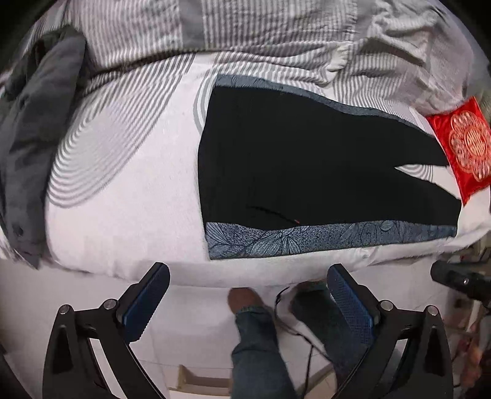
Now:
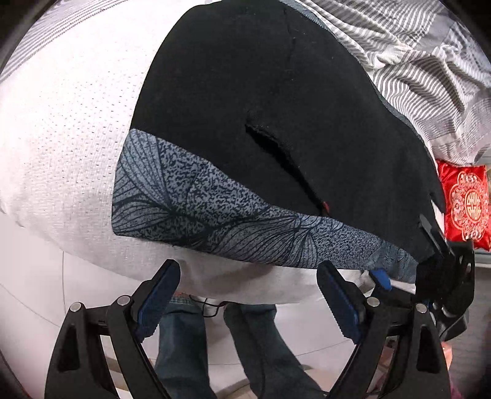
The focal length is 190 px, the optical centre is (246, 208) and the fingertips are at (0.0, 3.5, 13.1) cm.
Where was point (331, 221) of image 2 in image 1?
[300, 227]
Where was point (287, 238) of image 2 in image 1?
[278, 242]
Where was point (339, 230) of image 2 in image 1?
[306, 230]
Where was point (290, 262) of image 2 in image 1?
[285, 251]
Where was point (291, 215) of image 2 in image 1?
[276, 232]
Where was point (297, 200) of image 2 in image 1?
[279, 224]
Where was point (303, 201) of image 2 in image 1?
[283, 223]
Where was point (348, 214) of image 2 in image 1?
[316, 218]
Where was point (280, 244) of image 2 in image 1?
[276, 245]
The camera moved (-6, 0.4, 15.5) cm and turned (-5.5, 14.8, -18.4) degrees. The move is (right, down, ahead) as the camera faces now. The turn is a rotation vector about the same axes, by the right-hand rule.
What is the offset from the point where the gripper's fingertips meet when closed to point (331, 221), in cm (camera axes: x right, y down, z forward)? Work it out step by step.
Match in image 1: (300, 227)
Lens distortion: small
Corrected for the turn = (300, 227) rotated by (5.5, -14.8, 18.4) degrees = (245, 216)
Shift in x = 245 − 331 = -86 px
Pixels from centre = 245 − 246 = -1 px
Depth = (focal length × move right − pixels from centre × move ahead) ÷ shift = (190 × (-6) − (-1) × 15.5) ÷ (-86) = (-1140 − (-15.5)) ÷ (-86) = -1124.5 ÷ (-86) = 13.1 cm
Right of the camera ≈ 6.3 cm
Down from the camera ≈ 1.0 cm
From the fingertips = (right, down, depth) − fingertips = (6.3, 1.0, 13.1) − (0.0, 3.5, 13.1) = (6.3, -2.5, 0.0) cm
If I closed now, would that point be between the fingertips? no
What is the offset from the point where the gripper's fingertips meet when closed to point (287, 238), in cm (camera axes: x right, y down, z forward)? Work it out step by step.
Match in image 1: (278, 242)
Lens distortion: small
Corrected for the turn = (278, 242) rotated by (5.5, -14.8, 18.4) degrees = (220, 224)
Shift in x = 220 − 287 = -67 px
Pixels from centre = 220 − 246 = -26 px
Depth = (focal length × move right − pixels from centre × move ahead) ÷ shift = (190 × (-6) − (-26) × 15.5) ÷ (-67) = (-1140 − (-403)) ÷ (-67) = -737 ÷ (-67) = 11.0 cm
Right of the camera = (x − centre x) × depth ÷ focal length = (287 − 246) × 11.0 ÷ 190 = 2.4 cm
Down from the camera = (y − centre y) × depth ÷ focal length = (238 − 208) × 11.0 ÷ 190 = 1.7 cm
From the fingertips = (right, down, depth) − fingertips = (2.4, 1.7, 11.0) − (0.0, 3.5, 13.1) = (2.4, -1.8, -2.1) cm
If I closed now, would that point be between the fingertips? no
